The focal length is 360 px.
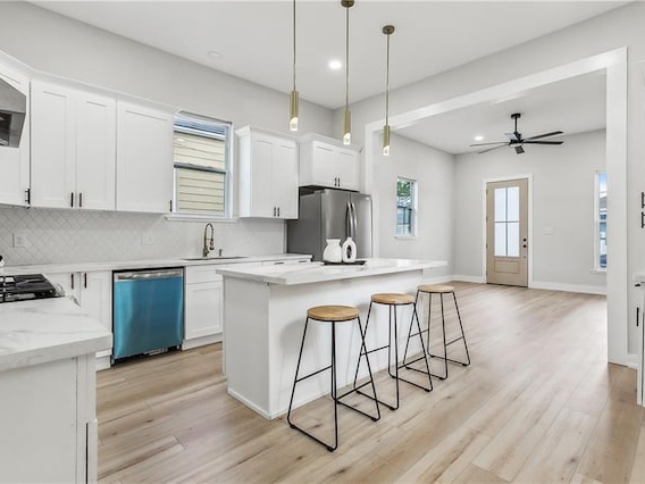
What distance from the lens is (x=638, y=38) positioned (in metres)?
3.07

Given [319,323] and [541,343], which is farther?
[541,343]

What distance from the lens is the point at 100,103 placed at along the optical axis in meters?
3.38

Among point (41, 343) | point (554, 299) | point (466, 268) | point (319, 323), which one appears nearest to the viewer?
point (41, 343)

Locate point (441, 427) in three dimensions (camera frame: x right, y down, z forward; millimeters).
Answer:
(721, 1124, 2161)

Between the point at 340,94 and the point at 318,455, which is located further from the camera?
the point at 340,94

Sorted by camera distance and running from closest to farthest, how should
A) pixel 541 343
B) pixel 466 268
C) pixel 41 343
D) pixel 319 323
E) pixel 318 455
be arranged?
pixel 41 343
pixel 318 455
pixel 319 323
pixel 541 343
pixel 466 268

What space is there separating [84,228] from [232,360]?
214 cm

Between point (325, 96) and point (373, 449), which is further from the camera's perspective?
point (325, 96)

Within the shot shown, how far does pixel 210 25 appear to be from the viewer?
3.63m

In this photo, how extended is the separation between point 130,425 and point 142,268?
4.93 ft

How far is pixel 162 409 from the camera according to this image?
2.45 meters

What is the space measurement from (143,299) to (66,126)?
5.38ft

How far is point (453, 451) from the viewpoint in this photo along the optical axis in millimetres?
1921

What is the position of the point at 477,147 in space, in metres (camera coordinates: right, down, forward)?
(3.41, -2.08, 7.80)

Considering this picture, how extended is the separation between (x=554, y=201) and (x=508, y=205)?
3.03 feet

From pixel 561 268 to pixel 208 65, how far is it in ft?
23.5

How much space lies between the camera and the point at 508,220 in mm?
7823

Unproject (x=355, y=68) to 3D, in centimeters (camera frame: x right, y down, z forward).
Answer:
(42, -216, 449)

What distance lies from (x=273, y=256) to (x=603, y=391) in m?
3.57

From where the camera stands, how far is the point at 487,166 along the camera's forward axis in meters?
8.10

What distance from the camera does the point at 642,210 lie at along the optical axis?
9.92 feet

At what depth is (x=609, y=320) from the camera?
3.17 metres
